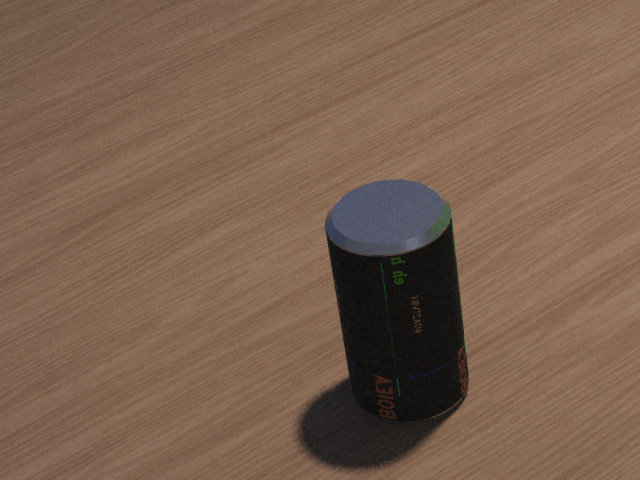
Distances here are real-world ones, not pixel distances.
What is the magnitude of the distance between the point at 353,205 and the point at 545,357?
155mm

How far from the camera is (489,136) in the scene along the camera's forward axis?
3.597 ft

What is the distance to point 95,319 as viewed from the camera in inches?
38.84

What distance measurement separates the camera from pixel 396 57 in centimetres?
120.4

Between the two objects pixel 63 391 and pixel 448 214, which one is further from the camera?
pixel 63 391

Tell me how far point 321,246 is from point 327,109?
169 mm

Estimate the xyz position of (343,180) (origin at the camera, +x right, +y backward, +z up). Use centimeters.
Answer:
(1.6, -107.6, 4.0)

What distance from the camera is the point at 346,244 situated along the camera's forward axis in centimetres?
80.9

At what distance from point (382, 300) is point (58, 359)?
24.0 cm

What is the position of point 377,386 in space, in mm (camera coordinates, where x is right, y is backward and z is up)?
(31, -856, -79)

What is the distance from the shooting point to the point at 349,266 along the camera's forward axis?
0.81m

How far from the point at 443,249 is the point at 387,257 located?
33 mm

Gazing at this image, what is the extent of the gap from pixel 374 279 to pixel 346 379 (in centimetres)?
11.5

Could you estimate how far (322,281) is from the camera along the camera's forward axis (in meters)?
0.99

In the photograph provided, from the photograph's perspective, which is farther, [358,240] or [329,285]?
[329,285]

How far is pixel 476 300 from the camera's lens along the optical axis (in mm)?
951

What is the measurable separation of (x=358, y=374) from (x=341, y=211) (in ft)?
0.31

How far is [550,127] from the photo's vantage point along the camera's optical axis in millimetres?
1095

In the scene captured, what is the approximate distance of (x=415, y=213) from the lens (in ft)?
2.69

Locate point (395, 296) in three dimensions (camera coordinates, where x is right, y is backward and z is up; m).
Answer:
(0.039, -0.816, -0.029)

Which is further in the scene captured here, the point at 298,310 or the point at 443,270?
the point at 298,310
